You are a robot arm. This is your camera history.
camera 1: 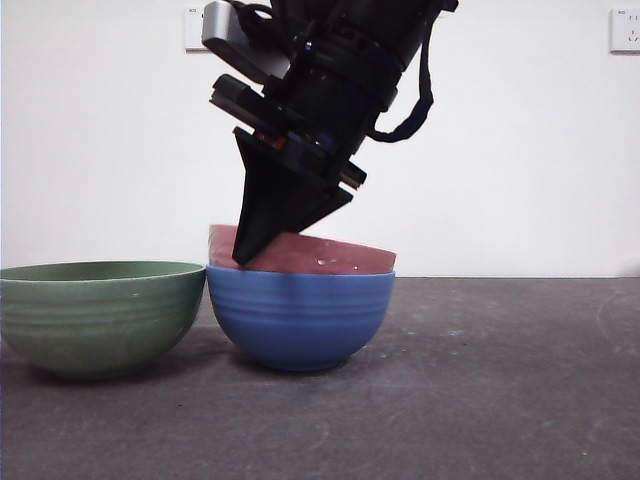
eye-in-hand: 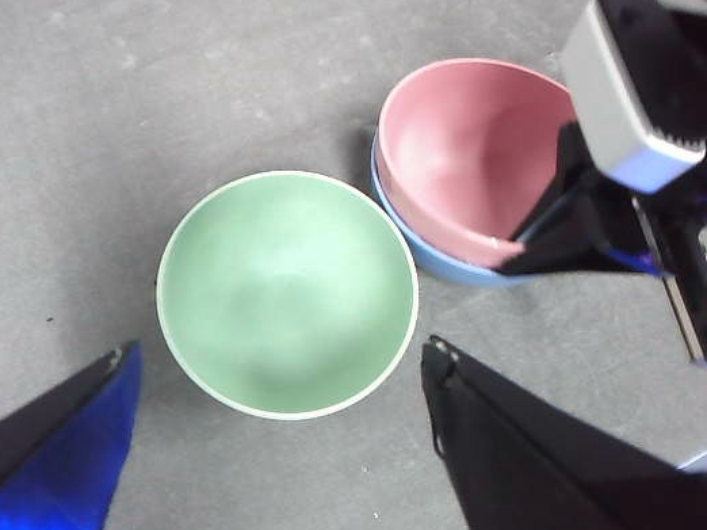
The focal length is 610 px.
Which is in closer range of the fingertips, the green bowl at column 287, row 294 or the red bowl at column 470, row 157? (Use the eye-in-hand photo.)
green bowl
